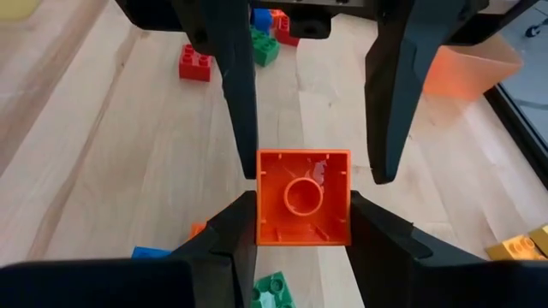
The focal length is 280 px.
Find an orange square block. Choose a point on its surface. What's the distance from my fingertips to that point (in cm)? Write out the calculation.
Where the fingertips would meet: pixel (300, 203), depth: about 10.9 cm
Orange square block: pixel (305, 197), depth: about 9.8 cm
Ahead = object depth - fingertip depth = 9.8 - 10.9 = -1.1 cm
Right of the fingertips: about 0.0 cm
Down from the fingertips: about -0.4 cm
Straight-line distance = sqrt(ahead^2 + right^2 + down^2) = sqrt((-1.1)^2 + 0.0^2 + (-0.4)^2) = 1.2 cm
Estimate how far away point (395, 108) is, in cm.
10.1
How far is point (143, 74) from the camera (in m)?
0.28
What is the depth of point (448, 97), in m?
0.39
